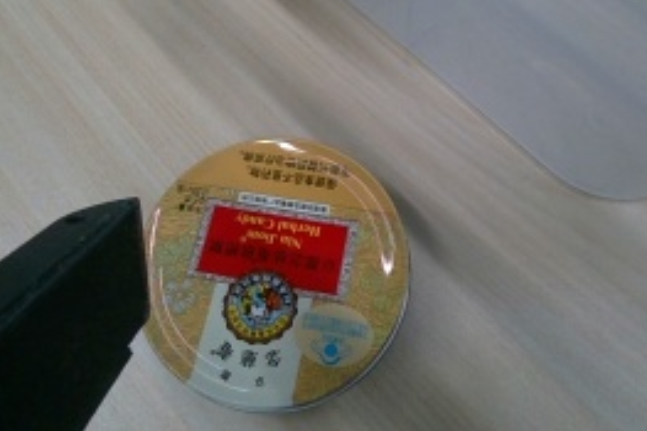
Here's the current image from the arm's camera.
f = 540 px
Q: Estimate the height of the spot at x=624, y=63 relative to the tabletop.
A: Measured up from the tabletop, the spot at x=624, y=63 is at 0.0 inches.
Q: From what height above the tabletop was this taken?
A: The camera is 6.2 inches above the tabletop.
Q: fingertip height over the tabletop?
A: To bring its tips level with the tabletop, the hand must descend 2.0 inches.
